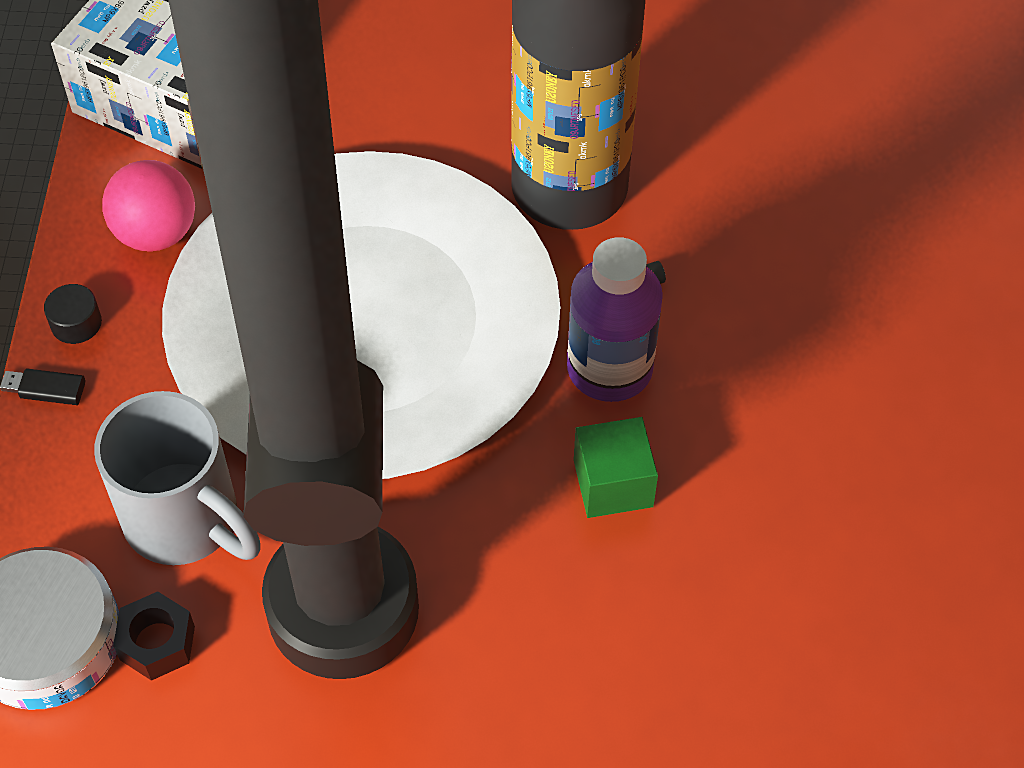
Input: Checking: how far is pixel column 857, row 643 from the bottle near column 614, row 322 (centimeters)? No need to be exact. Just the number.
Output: 22
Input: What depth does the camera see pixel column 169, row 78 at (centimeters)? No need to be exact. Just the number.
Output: 114
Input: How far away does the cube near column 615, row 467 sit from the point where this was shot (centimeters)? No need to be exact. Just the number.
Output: 102
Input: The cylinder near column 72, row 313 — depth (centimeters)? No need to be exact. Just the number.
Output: 110
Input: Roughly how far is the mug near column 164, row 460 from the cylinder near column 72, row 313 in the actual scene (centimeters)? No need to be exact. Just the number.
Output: 12
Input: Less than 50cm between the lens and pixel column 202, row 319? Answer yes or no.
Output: no
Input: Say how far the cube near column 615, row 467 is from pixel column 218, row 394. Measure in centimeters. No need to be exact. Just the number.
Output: 24
